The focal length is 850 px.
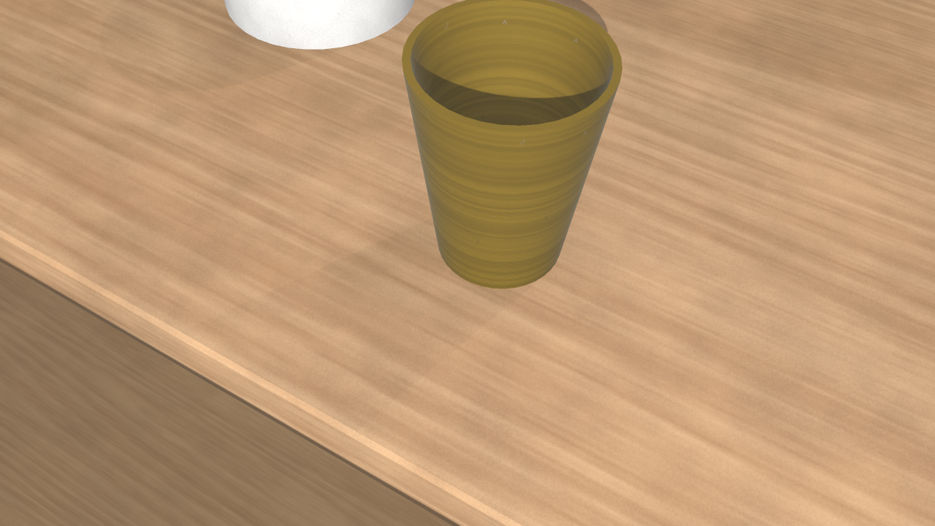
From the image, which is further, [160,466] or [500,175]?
[160,466]

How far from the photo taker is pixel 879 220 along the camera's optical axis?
0.377 m

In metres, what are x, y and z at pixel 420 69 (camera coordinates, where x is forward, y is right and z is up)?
(0.308, -0.017, 0.070)

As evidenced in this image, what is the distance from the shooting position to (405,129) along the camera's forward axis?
1.347 feet

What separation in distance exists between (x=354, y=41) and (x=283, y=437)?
62.9cm

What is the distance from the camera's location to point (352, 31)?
0.447 meters

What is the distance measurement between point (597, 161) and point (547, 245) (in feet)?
0.272

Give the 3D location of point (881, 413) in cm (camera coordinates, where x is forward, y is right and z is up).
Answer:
(31.5, 15.3, -5.6)

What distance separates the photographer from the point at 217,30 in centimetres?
45.9

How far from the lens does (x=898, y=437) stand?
30.9cm

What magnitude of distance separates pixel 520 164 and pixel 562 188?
2.6 centimetres

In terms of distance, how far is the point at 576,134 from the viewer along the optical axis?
280 mm

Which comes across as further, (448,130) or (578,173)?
(578,173)

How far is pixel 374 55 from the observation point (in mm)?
447

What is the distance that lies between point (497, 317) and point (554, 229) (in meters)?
0.043

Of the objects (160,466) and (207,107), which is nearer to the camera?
(207,107)

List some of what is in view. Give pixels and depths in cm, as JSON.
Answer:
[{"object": "cup", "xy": [507, 169], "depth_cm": 28.5}]

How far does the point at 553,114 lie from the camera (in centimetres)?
34.0
